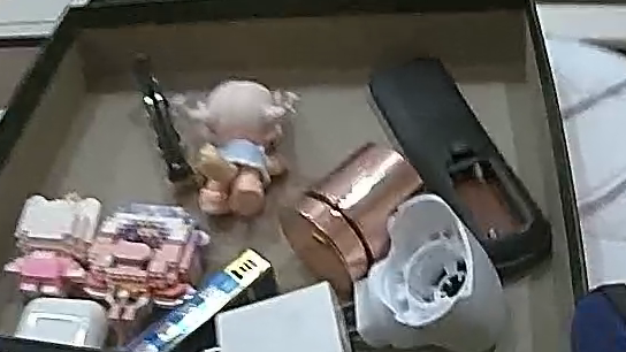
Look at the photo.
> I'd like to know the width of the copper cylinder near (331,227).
0.039 metres
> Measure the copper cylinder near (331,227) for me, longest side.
0.063 metres
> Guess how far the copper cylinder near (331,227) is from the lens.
0.285 metres
